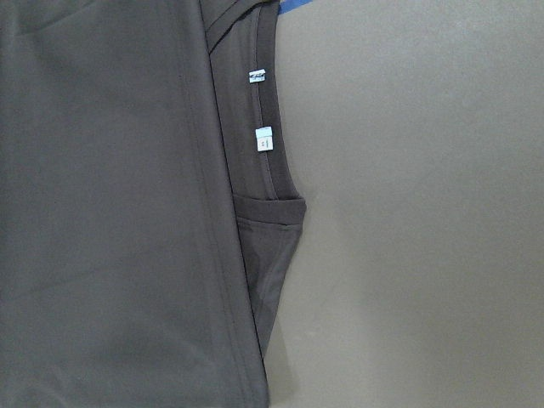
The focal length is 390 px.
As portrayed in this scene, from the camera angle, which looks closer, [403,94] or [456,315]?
[456,315]

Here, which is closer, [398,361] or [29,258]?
[398,361]

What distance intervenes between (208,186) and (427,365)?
204mm

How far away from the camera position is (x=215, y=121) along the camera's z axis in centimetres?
32.5

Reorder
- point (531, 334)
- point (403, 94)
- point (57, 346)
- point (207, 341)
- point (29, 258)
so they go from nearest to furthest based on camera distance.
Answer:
1. point (531, 334)
2. point (403, 94)
3. point (207, 341)
4. point (57, 346)
5. point (29, 258)

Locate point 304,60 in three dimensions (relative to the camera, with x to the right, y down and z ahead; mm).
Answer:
(25, -111, 307)

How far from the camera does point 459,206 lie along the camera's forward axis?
254 mm

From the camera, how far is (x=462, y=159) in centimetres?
25.7

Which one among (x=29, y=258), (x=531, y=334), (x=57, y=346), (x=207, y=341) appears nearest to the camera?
(x=531, y=334)

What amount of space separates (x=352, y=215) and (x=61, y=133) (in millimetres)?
298

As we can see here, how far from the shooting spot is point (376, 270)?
0.267 m

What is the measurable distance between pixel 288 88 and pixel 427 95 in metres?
0.102

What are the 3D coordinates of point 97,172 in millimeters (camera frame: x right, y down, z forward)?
(-163, -28, 365)

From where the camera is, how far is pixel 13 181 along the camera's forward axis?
1.330 ft

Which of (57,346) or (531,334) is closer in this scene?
(531,334)

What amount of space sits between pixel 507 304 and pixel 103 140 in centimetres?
34.9

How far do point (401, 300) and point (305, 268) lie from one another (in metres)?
0.069

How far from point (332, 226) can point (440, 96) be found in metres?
0.115

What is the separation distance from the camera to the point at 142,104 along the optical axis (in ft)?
1.166

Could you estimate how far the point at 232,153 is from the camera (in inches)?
12.46

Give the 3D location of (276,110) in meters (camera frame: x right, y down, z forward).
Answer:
(0.003, -0.071, 0.306)

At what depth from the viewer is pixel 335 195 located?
0.284m

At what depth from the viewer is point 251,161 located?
31.0cm
